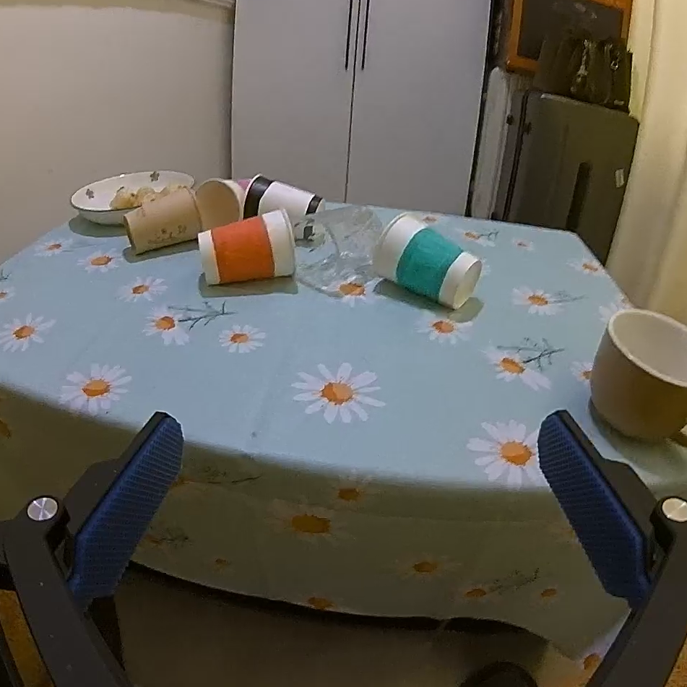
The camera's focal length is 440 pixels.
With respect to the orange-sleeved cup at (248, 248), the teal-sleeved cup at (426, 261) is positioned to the right in the frame.
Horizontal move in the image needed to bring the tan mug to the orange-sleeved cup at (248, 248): left.
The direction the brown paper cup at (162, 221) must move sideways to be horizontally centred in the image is right.
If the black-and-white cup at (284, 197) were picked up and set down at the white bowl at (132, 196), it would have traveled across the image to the left.
